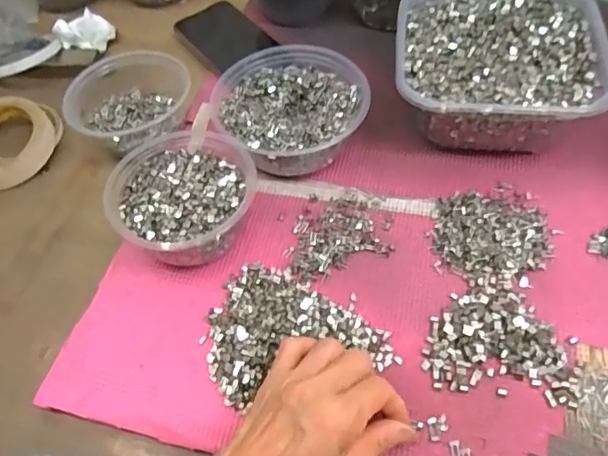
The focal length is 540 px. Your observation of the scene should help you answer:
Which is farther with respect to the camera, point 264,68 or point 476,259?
point 264,68

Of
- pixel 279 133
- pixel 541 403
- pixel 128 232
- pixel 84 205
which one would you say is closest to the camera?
pixel 541 403

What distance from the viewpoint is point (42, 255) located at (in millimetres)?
467

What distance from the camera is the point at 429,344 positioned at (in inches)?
15.23

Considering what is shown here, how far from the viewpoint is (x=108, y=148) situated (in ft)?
1.700

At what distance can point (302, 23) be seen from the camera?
1.992 feet

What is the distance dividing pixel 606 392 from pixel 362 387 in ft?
0.569

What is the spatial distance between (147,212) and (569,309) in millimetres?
326

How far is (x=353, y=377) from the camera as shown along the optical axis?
0.329 metres

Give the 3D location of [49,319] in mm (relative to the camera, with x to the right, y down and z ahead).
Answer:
(-202, 73, 427)

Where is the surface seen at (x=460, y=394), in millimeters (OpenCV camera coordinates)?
(107, 114, 368)

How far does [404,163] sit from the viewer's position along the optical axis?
1.628ft

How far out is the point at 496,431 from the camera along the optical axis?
1.157ft

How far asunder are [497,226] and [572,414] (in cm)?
14.9

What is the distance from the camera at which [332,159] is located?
0.497 m

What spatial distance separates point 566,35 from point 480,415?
1.132 ft

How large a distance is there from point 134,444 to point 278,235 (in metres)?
0.192

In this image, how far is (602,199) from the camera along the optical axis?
0.450 m

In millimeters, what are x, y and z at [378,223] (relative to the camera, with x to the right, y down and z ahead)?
(63, -3, 451)

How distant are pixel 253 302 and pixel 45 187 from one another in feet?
0.829

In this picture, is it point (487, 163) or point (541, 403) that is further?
point (487, 163)

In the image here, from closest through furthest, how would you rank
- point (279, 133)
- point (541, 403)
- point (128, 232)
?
point (541, 403) → point (128, 232) → point (279, 133)
